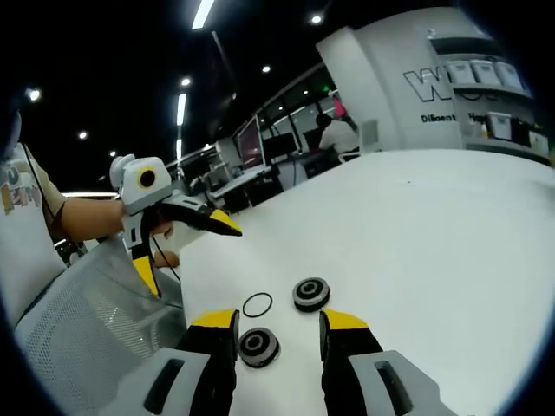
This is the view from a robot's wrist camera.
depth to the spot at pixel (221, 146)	4746 mm
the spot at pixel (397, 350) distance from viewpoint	102 mm
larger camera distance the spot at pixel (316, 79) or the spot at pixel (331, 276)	the spot at pixel (316, 79)
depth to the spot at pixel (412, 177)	433 mm
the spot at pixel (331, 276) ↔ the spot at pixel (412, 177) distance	437 mm
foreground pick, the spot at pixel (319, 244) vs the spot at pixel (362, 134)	the spot at pixel (319, 244)
